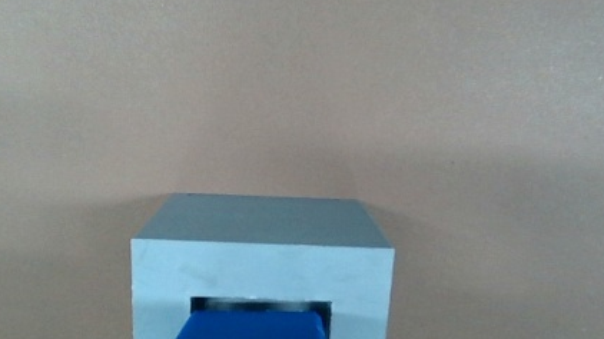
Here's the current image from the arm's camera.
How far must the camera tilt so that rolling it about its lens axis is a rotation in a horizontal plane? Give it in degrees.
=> 10°
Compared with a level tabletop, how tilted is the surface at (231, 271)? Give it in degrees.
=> 1°
